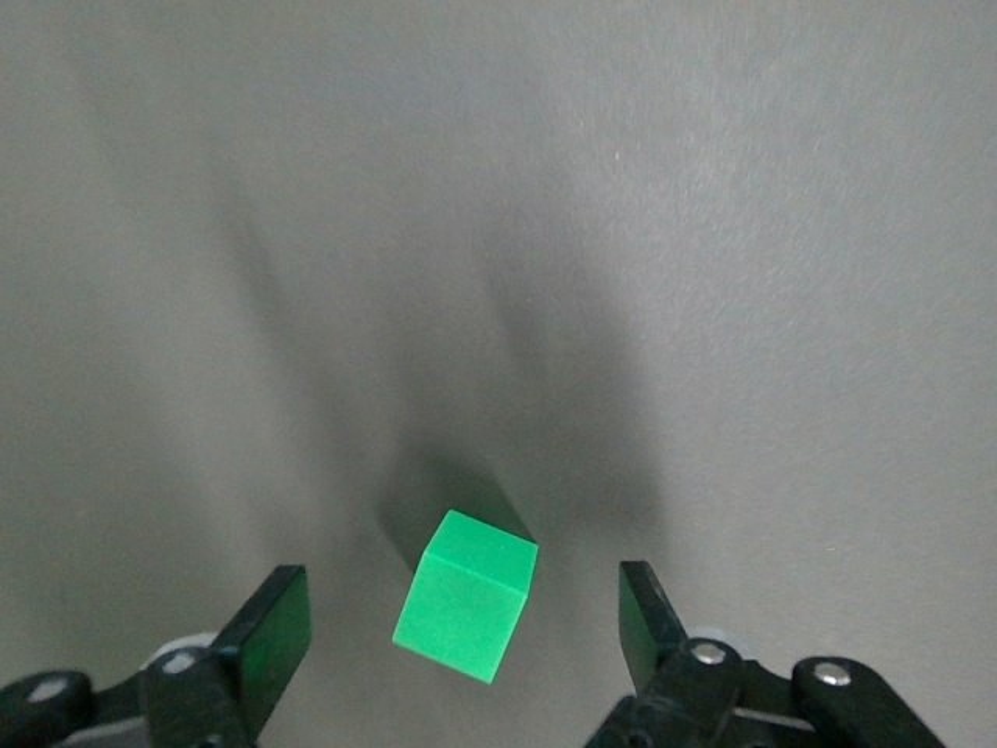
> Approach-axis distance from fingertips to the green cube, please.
About 0.025 metres
